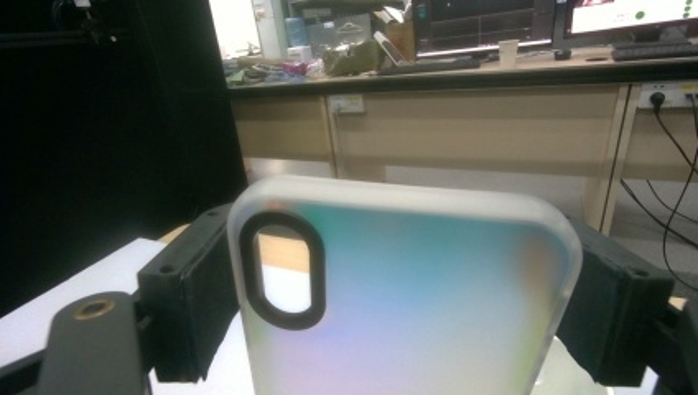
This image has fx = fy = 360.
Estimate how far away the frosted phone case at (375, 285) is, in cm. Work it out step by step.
Real size ≈ 6.9 cm
Endpoints: (236, 285), (573, 285)
Size in the image = 573 − 236 = 337 px
Distance from the camera = focal length × real size / size in the image = 360 × 6.9 / 337 = 7.4 cm
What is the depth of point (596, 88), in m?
1.254
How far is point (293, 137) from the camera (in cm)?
188.1
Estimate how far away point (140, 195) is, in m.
1.392
